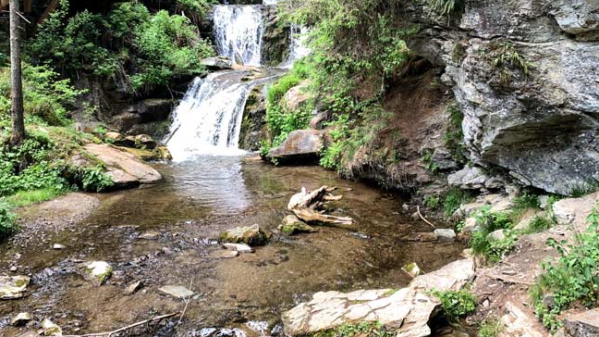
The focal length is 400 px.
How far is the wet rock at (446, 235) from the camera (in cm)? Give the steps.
Edge pixels: (434, 234), (456, 234)
True size ≈ 34.7 cm
Apparent size = 456 − 434 = 22 px
Depth = focal length × true size ÷ apparent size = 400 × 34.7 ÷ 22 = 630.9 cm
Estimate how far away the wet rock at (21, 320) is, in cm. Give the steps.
Edge pixels: (11, 325), (29, 313)
True size ≈ 24.0 cm
Apparent size = √((29 − 11)² + (325 − 313)²) = 22 px
Depth = focal length × true size ÷ apparent size = 400 × 24.0 ÷ 22 = 436.4 cm
